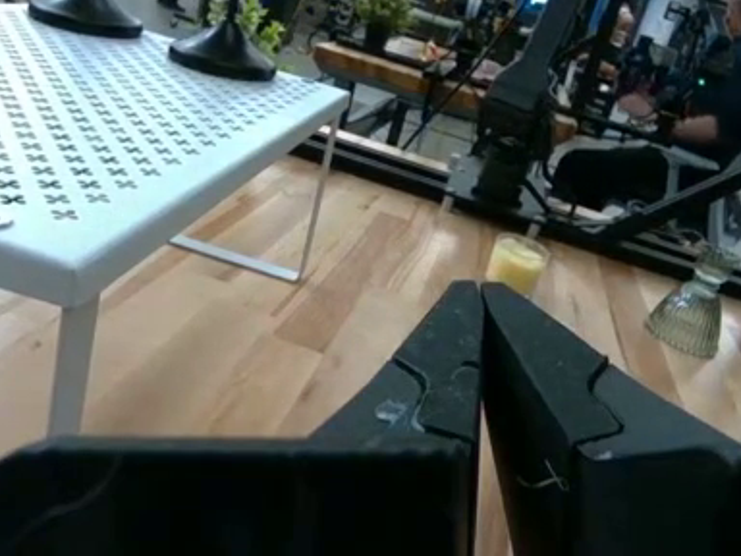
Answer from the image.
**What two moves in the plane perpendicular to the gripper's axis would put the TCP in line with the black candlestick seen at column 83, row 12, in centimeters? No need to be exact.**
left 23 cm, then up 4 cm

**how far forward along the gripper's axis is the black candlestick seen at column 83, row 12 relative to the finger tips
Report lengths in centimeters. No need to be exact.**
32 cm

